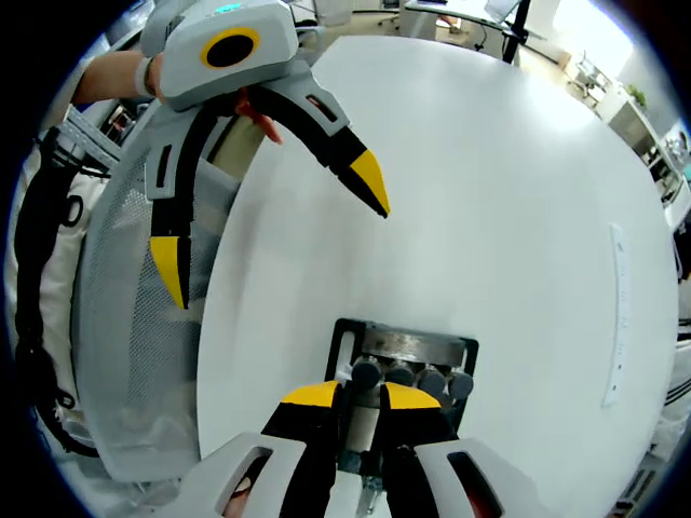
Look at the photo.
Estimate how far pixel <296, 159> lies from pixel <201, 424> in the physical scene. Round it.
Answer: Approx. 36 centimetres
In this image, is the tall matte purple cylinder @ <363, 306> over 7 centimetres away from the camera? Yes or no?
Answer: Can't see any tall matte purple cylinder
